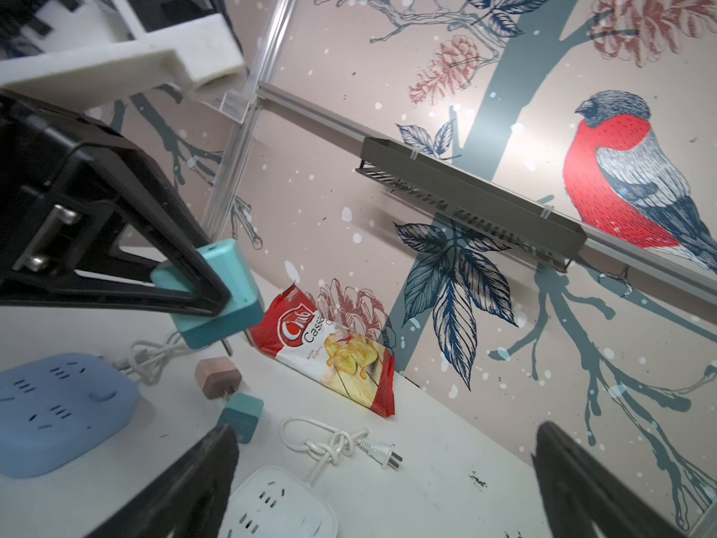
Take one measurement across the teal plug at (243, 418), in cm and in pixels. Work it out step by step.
Real size: about 4.1 cm
Opposite edges: (223, 410), (257, 424)
Size in the image = sqrt((257 - 223)^2 + (424 - 410)^2) = 37 px
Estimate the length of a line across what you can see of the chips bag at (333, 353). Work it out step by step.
Real size: about 10.3 cm
Opposite edges: (315, 380), (349, 331)
Size in the image = sqrt((349 - 315)^2 + (380 - 331)^2) = 60 px
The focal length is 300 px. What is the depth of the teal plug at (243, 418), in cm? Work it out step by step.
Depth = focal length * real size / size in the image = 300 * 4.1 / 37 = 33.2 cm
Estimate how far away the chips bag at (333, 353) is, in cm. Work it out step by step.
Depth = focal length * real size / size in the image = 300 * 10.3 / 60 = 51.5 cm
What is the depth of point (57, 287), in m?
0.118
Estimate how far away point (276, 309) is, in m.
0.554
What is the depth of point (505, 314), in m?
0.632
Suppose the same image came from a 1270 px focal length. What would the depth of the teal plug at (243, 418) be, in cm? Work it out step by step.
Depth = focal length * real size / size in the image = 1270 * 4.1 / 37 = 140.7 cm
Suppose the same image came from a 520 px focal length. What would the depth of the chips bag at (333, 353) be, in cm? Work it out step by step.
Depth = focal length * real size / size in the image = 520 * 10.3 / 60 = 89.3 cm
